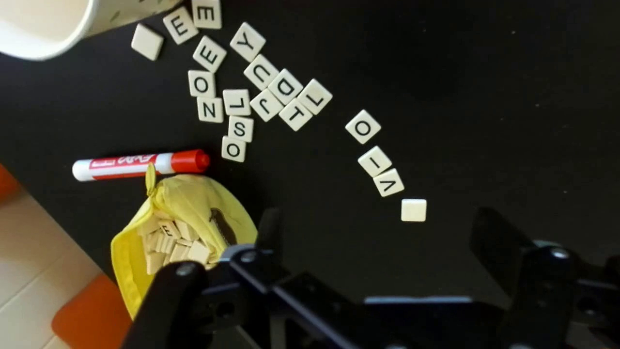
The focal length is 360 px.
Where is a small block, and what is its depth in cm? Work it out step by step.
Location: (286, 87)
Edges: (275, 77), (294, 96)
Size in the image = sqrt((294 - 275)**2 + (96 - 77)**2) = 27 px
Real size ~ 1.9 cm
Depth = focal length * real size / size in the image = 360 * 1.9 / 27 = 25.3 cm
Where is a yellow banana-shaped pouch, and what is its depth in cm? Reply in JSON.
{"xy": [208, 198], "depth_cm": 27.6}
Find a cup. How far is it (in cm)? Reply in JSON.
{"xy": [104, 20], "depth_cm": 15.8}
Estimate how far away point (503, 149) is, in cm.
25.3
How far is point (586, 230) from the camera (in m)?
0.272
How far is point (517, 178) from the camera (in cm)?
26.1
